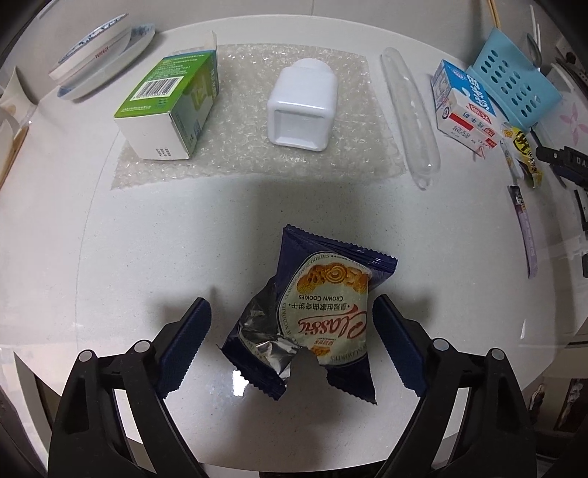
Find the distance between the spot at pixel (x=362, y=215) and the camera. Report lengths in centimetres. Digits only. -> 14.4
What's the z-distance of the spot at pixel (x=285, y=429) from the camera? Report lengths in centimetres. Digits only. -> 10.4
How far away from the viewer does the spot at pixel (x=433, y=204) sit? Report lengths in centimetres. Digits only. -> 15.0
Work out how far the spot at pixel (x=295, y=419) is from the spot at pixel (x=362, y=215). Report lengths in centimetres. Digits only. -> 13.8
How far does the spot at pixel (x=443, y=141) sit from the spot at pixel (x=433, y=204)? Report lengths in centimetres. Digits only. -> 8.0
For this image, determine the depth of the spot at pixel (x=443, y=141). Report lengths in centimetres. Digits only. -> 17.1
